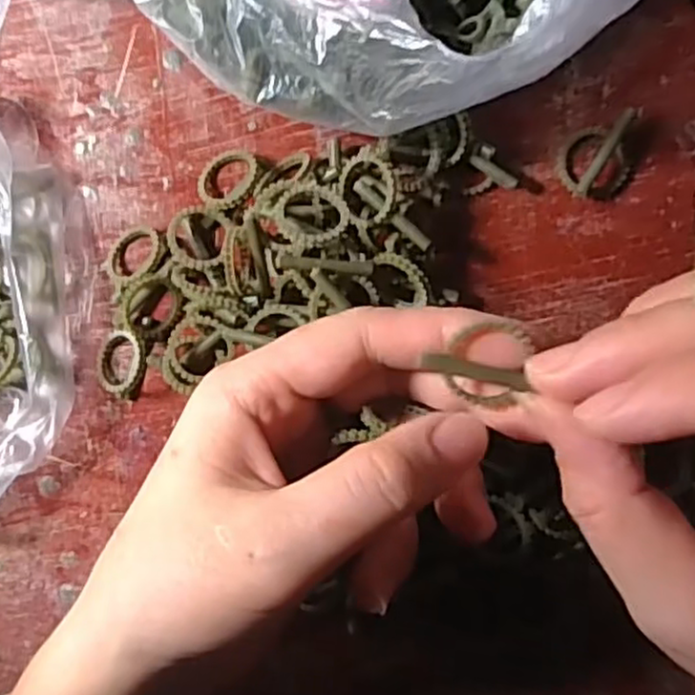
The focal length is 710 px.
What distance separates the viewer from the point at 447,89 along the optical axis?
20.4 cm

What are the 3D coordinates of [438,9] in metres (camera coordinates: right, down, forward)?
(0.025, -0.104, 0.233)

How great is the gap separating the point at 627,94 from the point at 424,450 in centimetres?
16.7

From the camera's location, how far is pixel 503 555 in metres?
0.247

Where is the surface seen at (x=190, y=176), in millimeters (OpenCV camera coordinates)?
(-59, -62, 258)

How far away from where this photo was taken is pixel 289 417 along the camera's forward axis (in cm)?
19.3

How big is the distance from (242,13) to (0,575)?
0.217 meters

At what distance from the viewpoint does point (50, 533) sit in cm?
25.6

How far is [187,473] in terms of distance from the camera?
0.587 ft

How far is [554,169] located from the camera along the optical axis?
0.882 feet

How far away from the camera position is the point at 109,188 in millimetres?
256

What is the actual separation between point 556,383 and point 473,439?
0.024 metres

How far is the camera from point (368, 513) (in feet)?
0.539

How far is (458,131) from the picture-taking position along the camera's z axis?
0.815 feet

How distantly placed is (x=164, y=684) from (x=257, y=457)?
68mm

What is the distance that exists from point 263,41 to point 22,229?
0.355 feet

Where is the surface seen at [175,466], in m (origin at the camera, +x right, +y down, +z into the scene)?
(-0.047, 0.032, 0.182)
